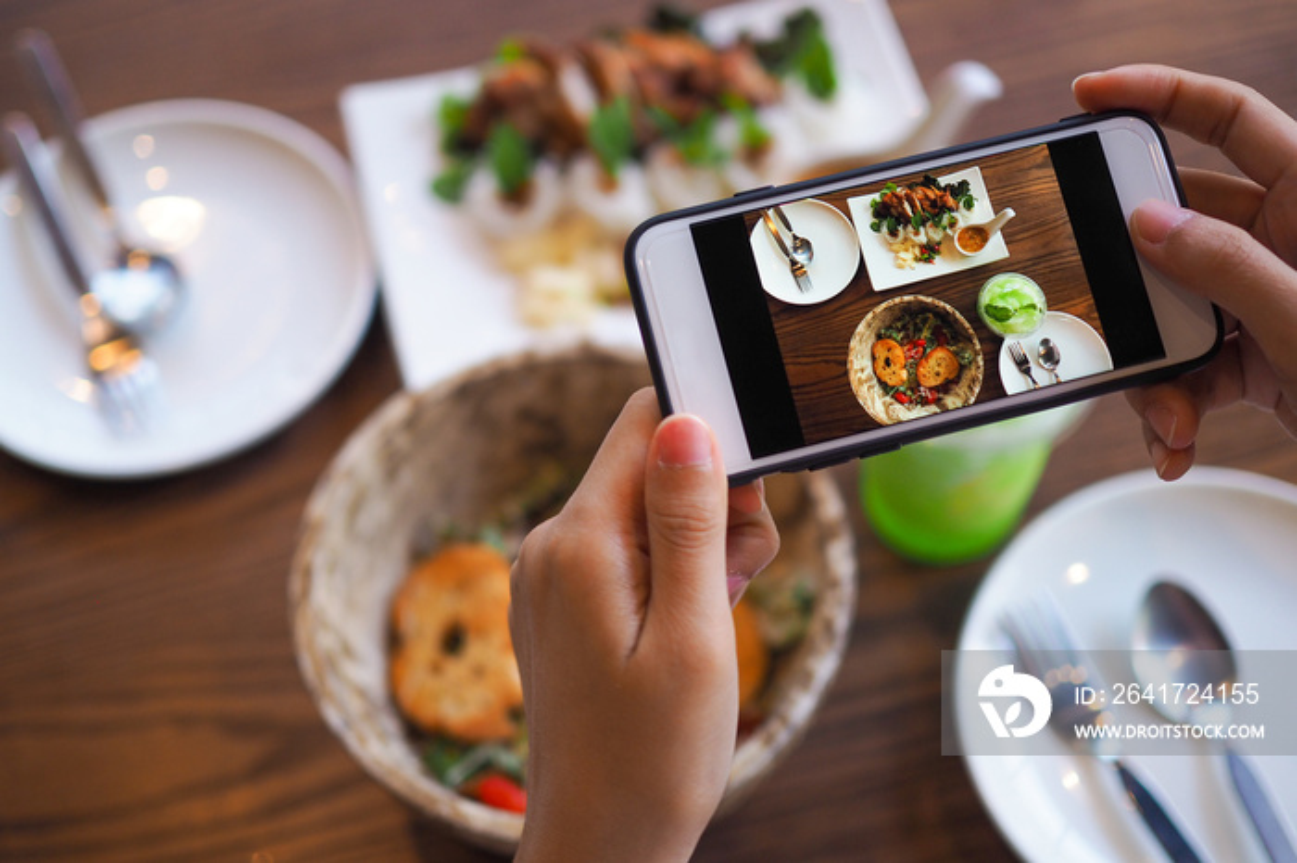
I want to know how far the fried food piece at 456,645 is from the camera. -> About 0.45m from the camera.
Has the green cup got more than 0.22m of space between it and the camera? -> yes
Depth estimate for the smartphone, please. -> Depth: 0.34m.
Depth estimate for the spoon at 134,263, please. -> The spoon at 134,263 sits about 0.55m away.
